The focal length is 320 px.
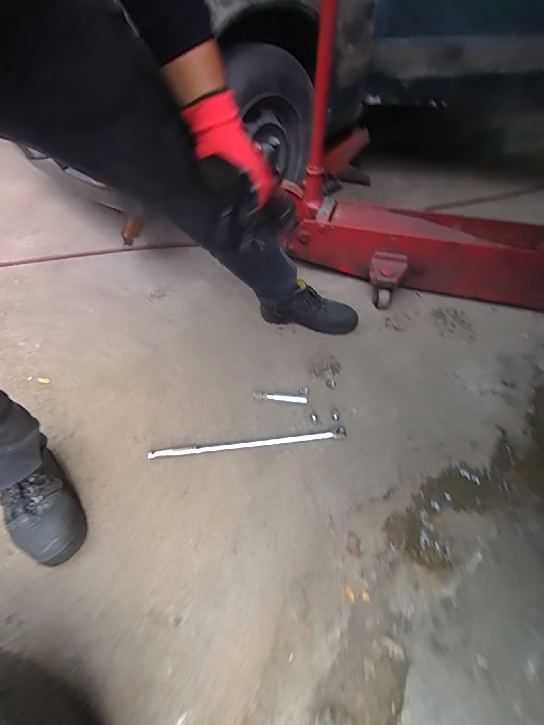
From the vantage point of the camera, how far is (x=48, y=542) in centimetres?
56.5

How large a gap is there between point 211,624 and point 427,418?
58.5 centimetres

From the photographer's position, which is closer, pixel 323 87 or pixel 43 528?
pixel 43 528

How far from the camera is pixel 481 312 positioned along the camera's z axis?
949mm

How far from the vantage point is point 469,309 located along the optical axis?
95.0 cm

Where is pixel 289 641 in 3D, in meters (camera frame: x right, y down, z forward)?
(0.028, 0.440, 0.508)

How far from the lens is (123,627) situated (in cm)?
52.7

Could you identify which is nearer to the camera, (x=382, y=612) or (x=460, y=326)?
(x=382, y=612)

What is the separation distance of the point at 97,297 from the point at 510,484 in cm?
121.6

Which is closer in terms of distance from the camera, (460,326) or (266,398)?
(266,398)

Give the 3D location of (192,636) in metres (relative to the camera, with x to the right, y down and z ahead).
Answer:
(-0.127, 0.437, 0.513)

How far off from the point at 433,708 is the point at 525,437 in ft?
1.725

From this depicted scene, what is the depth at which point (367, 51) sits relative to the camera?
0.908 meters

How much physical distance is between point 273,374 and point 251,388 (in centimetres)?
7.0

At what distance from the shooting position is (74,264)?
1.184 metres

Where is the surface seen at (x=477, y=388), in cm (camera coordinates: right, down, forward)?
(50.3, 6.3, 79.0)

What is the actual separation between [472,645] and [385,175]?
1494 mm

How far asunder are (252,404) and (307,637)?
0.439 metres

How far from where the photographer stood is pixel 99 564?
58.6 cm

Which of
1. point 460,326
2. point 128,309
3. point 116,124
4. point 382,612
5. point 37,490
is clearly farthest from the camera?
point 128,309

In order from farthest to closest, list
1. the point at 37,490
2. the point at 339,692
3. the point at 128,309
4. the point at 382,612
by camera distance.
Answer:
the point at 128,309 → the point at 37,490 → the point at 382,612 → the point at 339,692

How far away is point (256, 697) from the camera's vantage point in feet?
1.538

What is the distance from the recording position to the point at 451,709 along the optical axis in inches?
17.52
